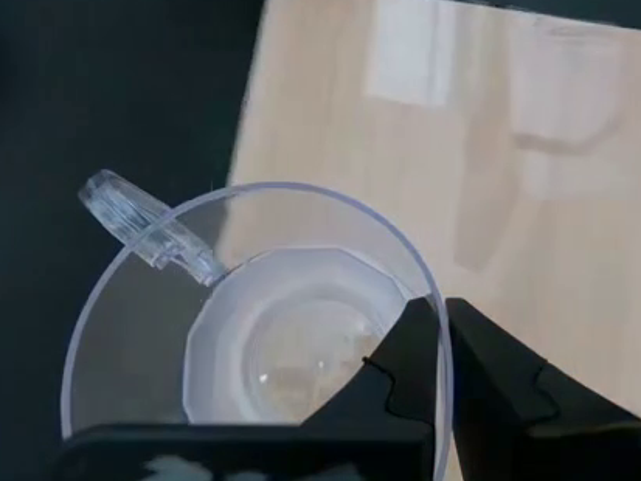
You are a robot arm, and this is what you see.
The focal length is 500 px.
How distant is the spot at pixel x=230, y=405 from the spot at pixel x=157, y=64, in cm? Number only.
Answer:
18.4
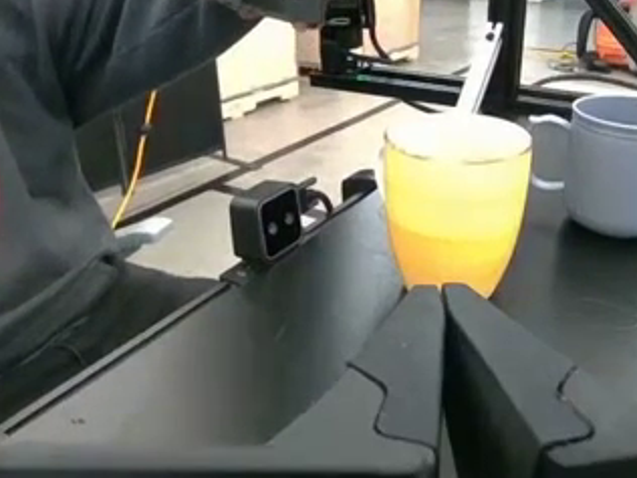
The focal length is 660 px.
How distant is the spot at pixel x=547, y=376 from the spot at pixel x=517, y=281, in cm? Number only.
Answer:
37.1
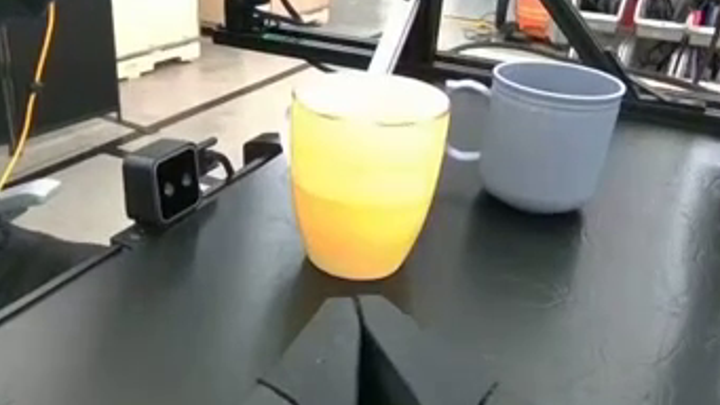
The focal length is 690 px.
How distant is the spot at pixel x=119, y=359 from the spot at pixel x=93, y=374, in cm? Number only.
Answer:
1.5
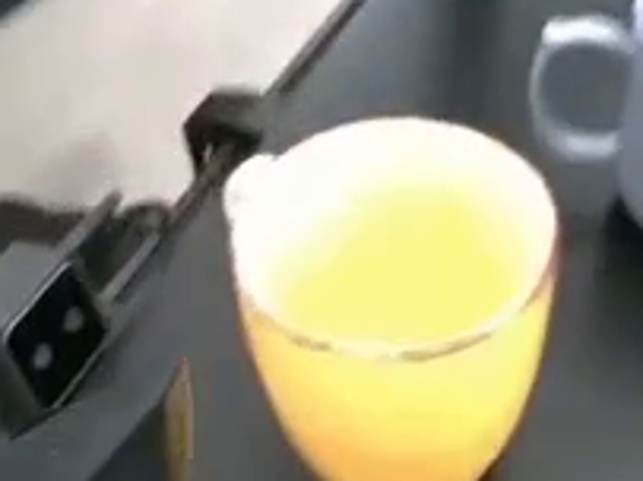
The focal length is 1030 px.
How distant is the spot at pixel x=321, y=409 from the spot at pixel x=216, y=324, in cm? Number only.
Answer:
12.8
